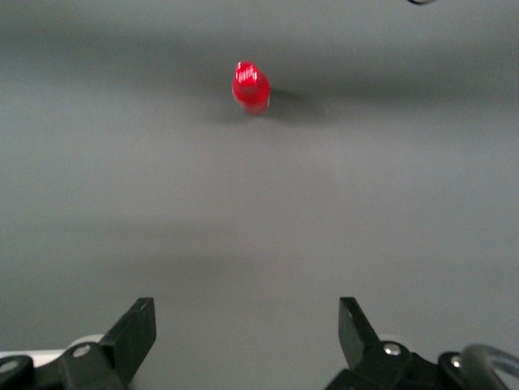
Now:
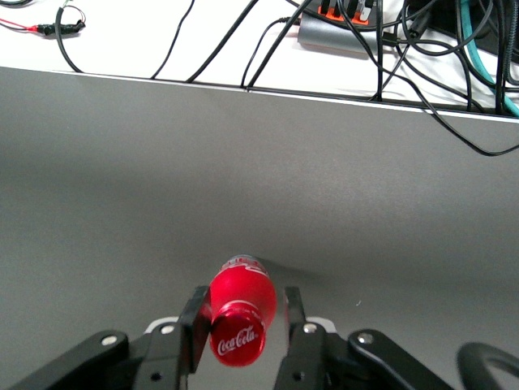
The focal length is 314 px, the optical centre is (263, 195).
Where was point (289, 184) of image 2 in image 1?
[276, 36]
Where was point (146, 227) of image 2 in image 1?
[188, 71]
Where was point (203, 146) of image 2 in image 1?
[219, 14]
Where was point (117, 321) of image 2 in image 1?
[178, 128]
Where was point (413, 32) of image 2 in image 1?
out of view
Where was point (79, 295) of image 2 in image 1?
[155, 115]
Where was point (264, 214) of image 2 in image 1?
[261, 58]
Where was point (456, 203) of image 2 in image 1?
[387, 42]
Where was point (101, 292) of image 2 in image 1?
[167, 112]
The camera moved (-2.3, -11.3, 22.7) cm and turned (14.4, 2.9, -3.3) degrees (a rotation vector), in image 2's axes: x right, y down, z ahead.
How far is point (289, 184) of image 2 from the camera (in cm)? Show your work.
Same point in image 1: (276, 36)
Lens distortion: small
Without the rotation = (276, 36) rotated by (-14.4, -2.9, 3.3) degrees = (266, 126)
Parallax in y = 126 - 184 = -58 px
Pixels from centre = 126 - 195 = -69 px
Depth = (focal length · move down - pixels from centre · move ahead) / parallax = (314 · (-11.3) - (-69) · 22.7) / (-58) = (-3548.2 - (-1566.3)) / (-58) = -1981.9 / (-58) = 34.2 cm
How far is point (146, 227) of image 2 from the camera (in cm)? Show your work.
Same point in image 1: (188, 71)
Lens distortion: small
Without the rotation = (188, 71) rotated by (-14.4, -2.9, 3.3) degrees = (181, 150)
Parallax in y = 150 - 227 = -77 px
Pixels from centre = 150 - 195 = -45 px
Depth = (focal length · move down - pixels from centre · move ahead) / parallax = (314 · (-11.3) - (-45) · 22.7) / (-77) = (-3548.2 - (-1021.5)) / (-77) = -2526.7 / (-77) = 32.8 cm
